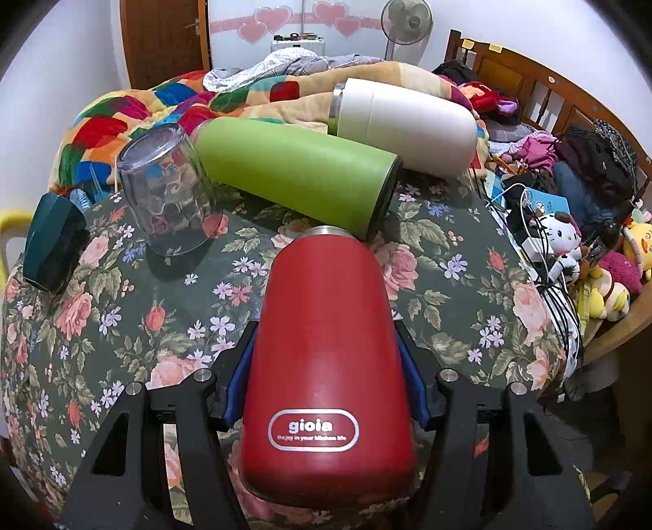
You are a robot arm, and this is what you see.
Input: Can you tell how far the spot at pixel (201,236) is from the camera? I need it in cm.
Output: 17.9 cm.
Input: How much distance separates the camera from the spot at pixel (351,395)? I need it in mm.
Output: 63 mm.
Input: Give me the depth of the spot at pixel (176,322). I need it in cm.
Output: 14.3 cm.
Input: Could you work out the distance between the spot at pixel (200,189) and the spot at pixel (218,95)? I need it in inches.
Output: 25.5 in.
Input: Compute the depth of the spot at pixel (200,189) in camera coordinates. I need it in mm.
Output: 164 mm.
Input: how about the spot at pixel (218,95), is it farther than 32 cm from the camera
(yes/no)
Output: Yes.
